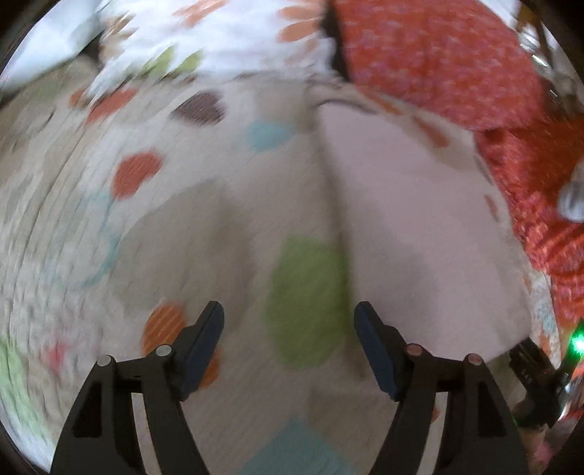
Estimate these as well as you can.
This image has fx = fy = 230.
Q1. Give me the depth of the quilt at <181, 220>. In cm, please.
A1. 16.0

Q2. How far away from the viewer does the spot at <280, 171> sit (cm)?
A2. 19.8

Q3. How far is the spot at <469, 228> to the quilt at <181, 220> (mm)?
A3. 275

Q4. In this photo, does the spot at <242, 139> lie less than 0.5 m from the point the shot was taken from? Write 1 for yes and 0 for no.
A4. 1

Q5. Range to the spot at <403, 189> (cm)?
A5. 18.1

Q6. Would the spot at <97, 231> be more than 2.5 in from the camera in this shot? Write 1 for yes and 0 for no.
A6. 1

